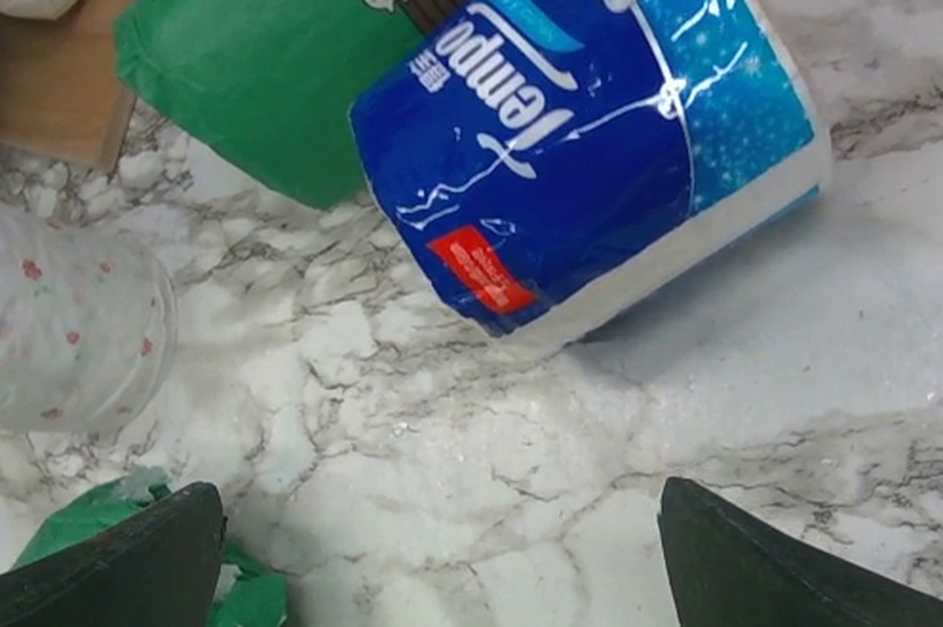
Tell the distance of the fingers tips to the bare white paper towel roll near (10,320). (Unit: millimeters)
270

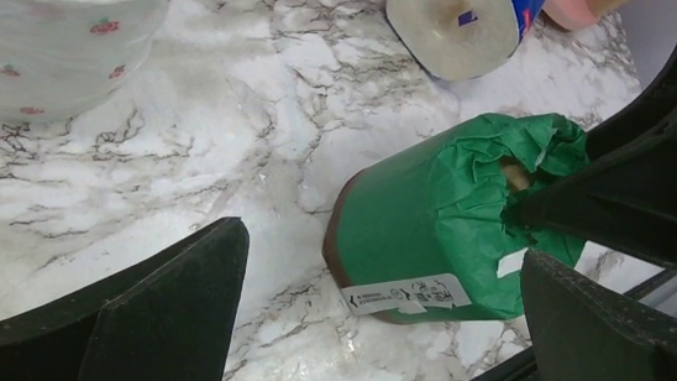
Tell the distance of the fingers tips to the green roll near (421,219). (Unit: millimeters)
88

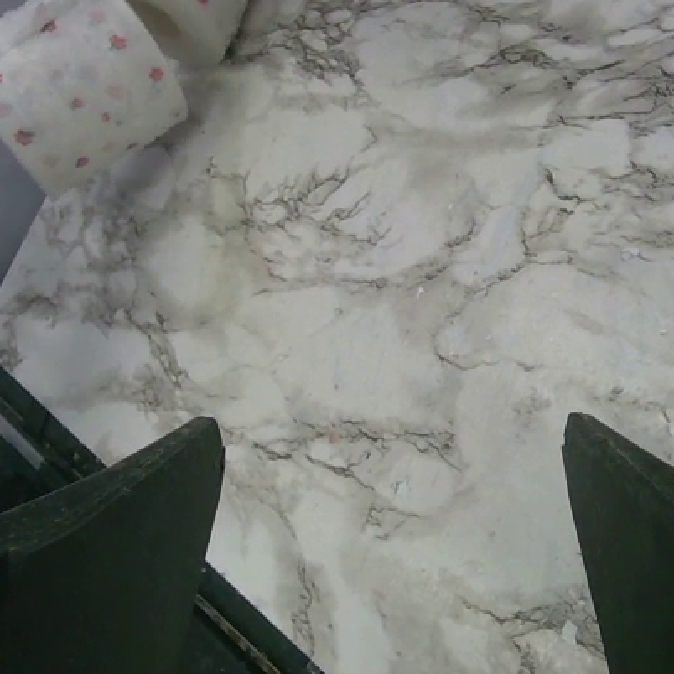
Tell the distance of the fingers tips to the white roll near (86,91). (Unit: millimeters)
394

